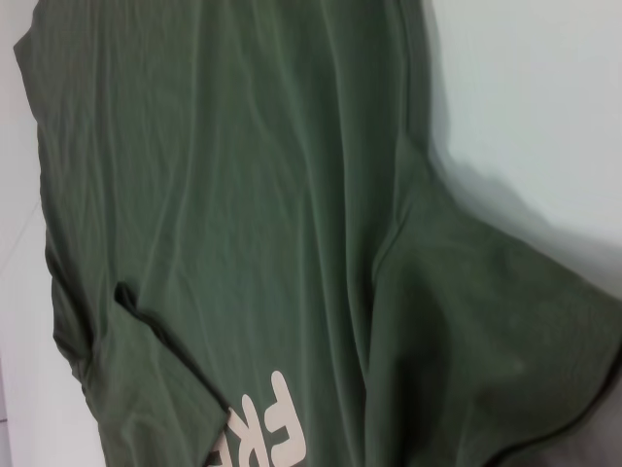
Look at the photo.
Of the shirt at pixel (242, 194) and the raised sleeve at pixel (505, 321), the one in front from the camera's view is the raised sleeve.
Of the point at (487, 16) and the point at (261, 230), the one in front from the camera's view is the point at (487, 16).
Of the point at (379, 452) and the point at (107, 186), the one in front from the camera's view is the point at (379, 452).
Of the point at (25, 67) and the point at (109, 306), the one in front from the camera's view is the point at (109, 306).
In camera coordinates, the point at (539, 83) has a depth of 197 mm.
